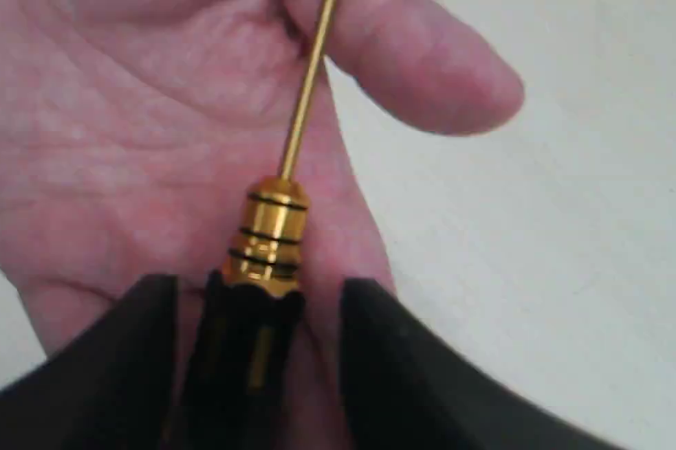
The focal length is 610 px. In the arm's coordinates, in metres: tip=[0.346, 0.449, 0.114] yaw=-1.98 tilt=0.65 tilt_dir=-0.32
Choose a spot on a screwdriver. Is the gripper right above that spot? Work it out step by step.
Screwdriver: at (266, 236)
Going straight down, the gripper lands at: (260, 322)
Gap right in the image ≈ 0.001 m
Gap up in the image ≈ 0.015 m
Image right, in the arm's axes = (cos(yaw), sin(yaw)) = (cos(-1.98), sin(-1.98)) = (-0.398, -0.917)
Image up, in the arm's axes = (-sin(yaw), cos(yaw)) = (0.917, -0.398)
Move = gap right × image right + gap up × image up = 0.001 × (-0.398, -0.917) + 0.015 × (0.917, -0.398) = (0.013, -0.007) m
Goal = tip + move = (0.346, 0.449) + (0.013, -0.007) = (0.359, 0.442) m
Length of the move = √(0.013² + (-0.007)²) = 0.015 m
Lined up (within 0.02 m)? 0.015 < 0.02, so yes
